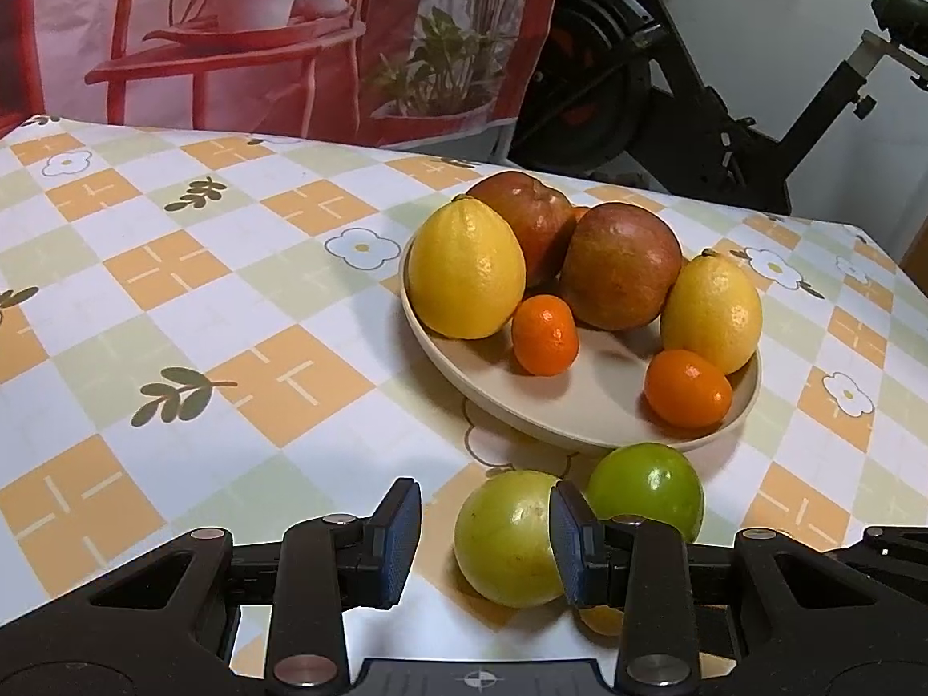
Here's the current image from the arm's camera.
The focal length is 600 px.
Q1. If the yellow lemon seen at <464, 271> and the green round fruit seen at <651, 481> traded places, would the green round fruit seen at <651, 481> then be on the right or left of the yellow lemon seen at <464, 271> in the photo?
a: left b: right
A1. a

Q2. Splitting the photo down the middle, which half would be safe to throw away if the green round fruit seen at <651, 481> is needed, right or left?
a: right b: left
A2. b

Q3. Between the yellow lemon seen at <464, 271> and the brown fruit seen at <624, 260>, which has the larger pixel column number, counting from the image's left edge: the brown fruit seen at <624, 260> or the yellow lemon seen at <464, 271>?
a: the brown fruit b: the yellow lemon
A3. a

Q4. Which side of the frame, right or left, is free of the brown fruit seen at <624, 260>?
a: right b: left
A4. b

